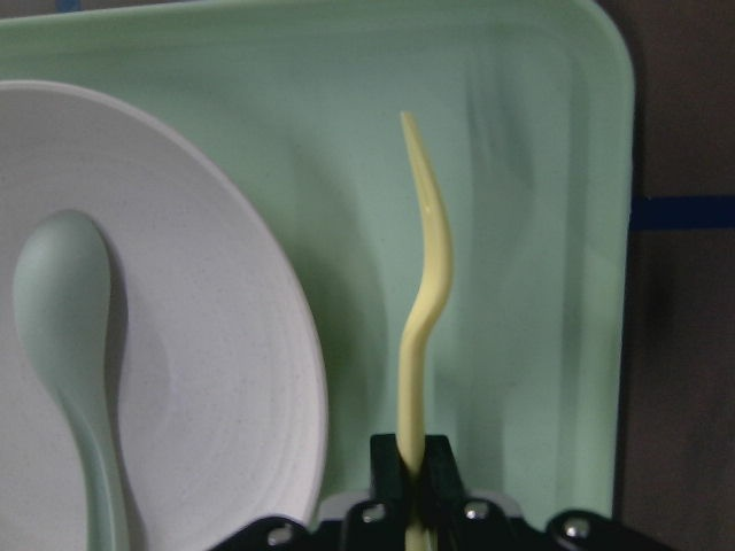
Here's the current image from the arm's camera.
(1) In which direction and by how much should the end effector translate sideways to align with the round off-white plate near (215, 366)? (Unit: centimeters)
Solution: 6.6 left
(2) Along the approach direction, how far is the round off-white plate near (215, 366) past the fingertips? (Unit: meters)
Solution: 0.029
